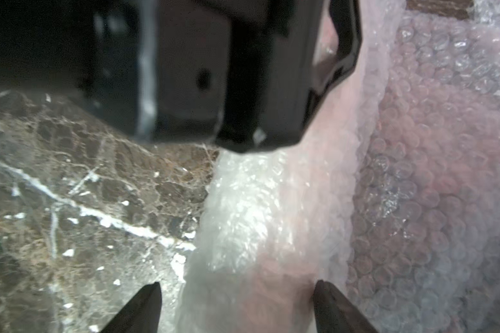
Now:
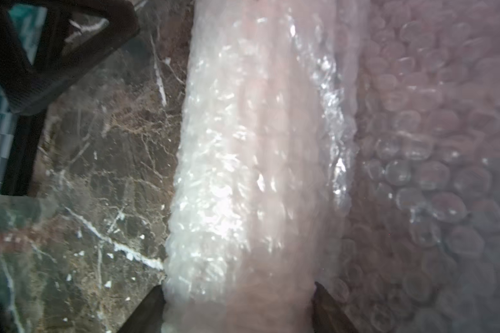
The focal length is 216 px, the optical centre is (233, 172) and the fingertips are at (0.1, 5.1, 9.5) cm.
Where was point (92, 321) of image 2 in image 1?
[39, 295]
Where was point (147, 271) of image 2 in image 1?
[131, 239]
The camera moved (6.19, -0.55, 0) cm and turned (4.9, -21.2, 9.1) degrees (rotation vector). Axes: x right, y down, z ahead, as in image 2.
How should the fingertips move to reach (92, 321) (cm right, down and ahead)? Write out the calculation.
Match in image 1: (39, 295)
Lens distortion: small
With the camera's turn undone = (39, 295) rotated by (-4.9, 21.2, -9.1) degrees = (163, 312)
Parallax in x = 163 - 92 = 71 px
Pixels from centre = 163 - 233 = -70 px
Depth = (focal length * move right - pixels from centre * move ahead) / parallax = (216 * 6.19 - (-70) * 0) / 71 = (1337.04 - 0) / 71 = 1337.04 / 71 = 18.8 cm
Right of the camera: about -12.3 cm
Down from the camera: about 12.1 cm
From the fingertips = (right, down, depth) - fingertips = (-12.3, 12.1, 18.8) - (0.1, 5.1, 9.5) = (-12.4, 7.0, 9.3) cm
Is that point where the fingertips would close? no
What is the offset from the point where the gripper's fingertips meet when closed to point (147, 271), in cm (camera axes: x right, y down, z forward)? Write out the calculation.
Match in image 1: (131, 239)
Lens distortion: small
With the camera's turn undone = (131, 239) rotated by (-4.9, 21.2, -9.1) degrees = (228, 262)
Parallax in x = 228 - 147 = 81 px
Pixels from centre = 228 - 233 = -5 px
Depth = (focal length * move right - pixels from centre * move ahead) / parallax = (216 * 6.19 - (-5) * 0) / 81 = (1337.04 - 0) / 81 = 1337.04 / 81 = 16.5 cm
Right of the camera: about -6.6 cm
Down from the camera: about 7.0 cm
From the fingertips = (right, down, depth) - fingertips = (-6.6, 7.0, 16.5) - (0.1, 5.1, 9.5) = (-6.7, 1.9, 7.0) cm
Is that point where the fingertips would close? no
